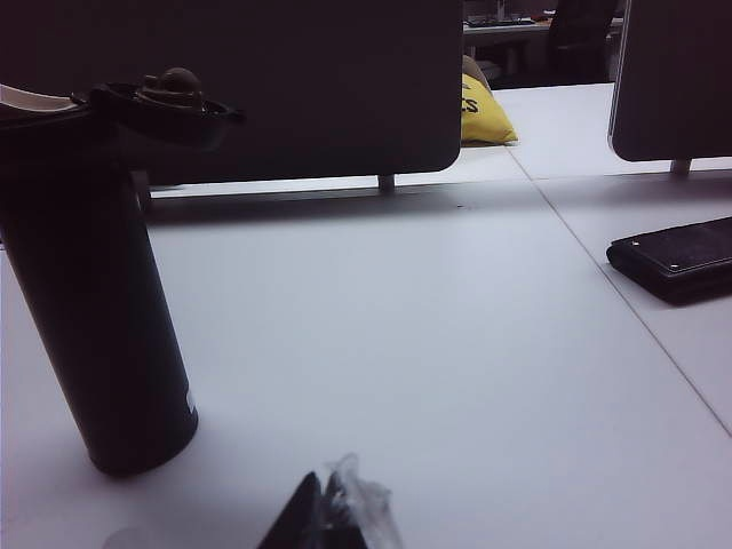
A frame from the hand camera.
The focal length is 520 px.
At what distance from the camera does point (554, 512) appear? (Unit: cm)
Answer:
27 centimeters
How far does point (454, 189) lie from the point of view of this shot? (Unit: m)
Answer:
0.72 meters
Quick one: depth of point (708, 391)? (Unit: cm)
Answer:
34 centimeters
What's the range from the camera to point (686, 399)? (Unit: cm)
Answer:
33 centimeters
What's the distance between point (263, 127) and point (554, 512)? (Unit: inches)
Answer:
23 inches
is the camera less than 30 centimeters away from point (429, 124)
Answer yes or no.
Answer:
No
